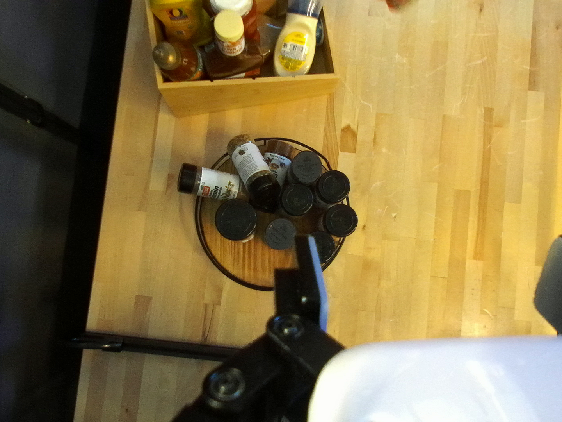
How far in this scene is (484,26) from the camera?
0.731 m

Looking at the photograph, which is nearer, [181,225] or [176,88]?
[176,88]

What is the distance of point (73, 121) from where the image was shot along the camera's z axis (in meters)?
0.850

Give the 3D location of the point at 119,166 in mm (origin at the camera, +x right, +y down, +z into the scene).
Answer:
(-272, -75, 679)

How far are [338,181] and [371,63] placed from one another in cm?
27.5

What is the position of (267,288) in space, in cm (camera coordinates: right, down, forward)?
(-2.3, 12.6, 65.9)

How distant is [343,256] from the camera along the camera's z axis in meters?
0.681

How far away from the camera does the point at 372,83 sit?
713 millimetres

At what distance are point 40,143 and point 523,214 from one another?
0.853 metres

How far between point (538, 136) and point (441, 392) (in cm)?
77.8

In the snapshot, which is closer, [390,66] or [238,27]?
[238,27]

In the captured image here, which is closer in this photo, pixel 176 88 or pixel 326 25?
pixel 176 88

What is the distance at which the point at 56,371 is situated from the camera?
82.3cm

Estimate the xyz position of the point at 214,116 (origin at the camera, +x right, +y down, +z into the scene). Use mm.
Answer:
(-114, -161, 694)

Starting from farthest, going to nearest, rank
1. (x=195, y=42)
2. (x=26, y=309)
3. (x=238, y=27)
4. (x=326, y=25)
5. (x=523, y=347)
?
1. (x=26, y=309)
2. (x=326, y=25)
3. (x=195, y=42)
4. (x=238, y=27)
5. (x=523, y=347)

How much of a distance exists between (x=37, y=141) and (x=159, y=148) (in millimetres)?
240

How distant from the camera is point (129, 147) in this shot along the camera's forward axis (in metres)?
0.683

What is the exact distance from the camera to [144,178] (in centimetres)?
67.9

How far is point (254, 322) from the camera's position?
664mm

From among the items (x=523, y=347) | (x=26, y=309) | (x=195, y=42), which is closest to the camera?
(x=523, y=347)

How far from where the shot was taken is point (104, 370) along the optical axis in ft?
2.121

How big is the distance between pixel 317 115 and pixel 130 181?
336 mm

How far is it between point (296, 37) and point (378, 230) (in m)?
0.332
